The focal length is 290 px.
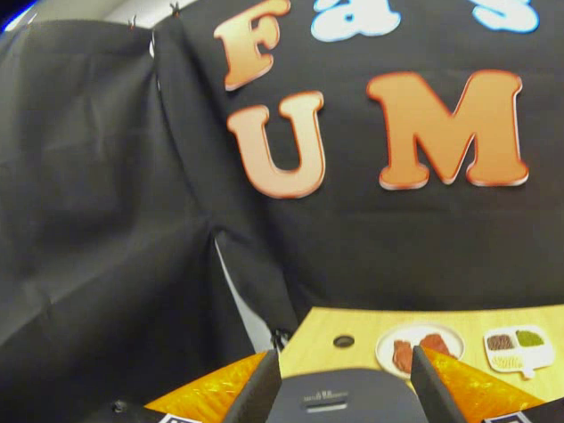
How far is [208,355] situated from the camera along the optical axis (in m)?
0.91

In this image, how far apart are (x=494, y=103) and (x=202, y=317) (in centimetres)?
113.5

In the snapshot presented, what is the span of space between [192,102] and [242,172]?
1.155 ft

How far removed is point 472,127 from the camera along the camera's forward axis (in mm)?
500

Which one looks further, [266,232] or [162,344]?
[266,232]

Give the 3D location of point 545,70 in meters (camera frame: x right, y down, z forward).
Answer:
(0.554, -0.393, 0.352)

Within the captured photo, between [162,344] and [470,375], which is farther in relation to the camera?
[162,344]

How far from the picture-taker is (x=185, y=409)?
0.263 feet

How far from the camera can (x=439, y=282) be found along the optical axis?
0.67m

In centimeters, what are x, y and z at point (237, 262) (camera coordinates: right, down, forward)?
(-17.9, 22.1, 109.5)

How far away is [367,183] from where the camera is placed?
0.69 meters

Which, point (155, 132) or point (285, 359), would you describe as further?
point (155, 132)

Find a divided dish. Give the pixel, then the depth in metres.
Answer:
(519, 346), 0.389 metres

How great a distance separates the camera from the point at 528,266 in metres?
0.51

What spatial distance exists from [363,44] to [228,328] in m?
1.18

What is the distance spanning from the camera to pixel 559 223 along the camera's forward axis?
0.44 metres

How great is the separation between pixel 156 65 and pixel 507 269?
4.701 ft

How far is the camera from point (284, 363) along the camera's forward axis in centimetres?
59.3
